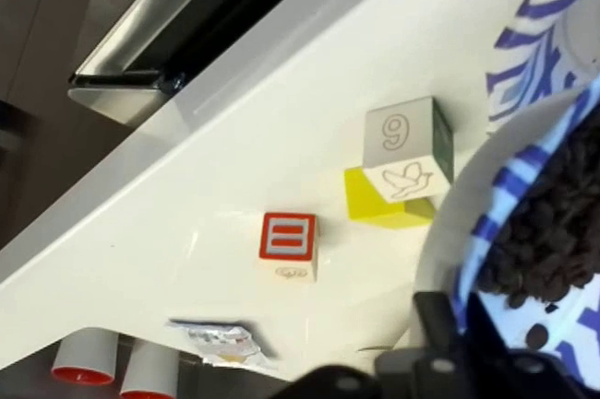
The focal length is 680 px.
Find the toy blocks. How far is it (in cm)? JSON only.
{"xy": [408, 150], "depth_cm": 27.2}
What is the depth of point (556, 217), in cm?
19.2
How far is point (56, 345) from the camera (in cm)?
108.0
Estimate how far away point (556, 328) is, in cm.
21.2
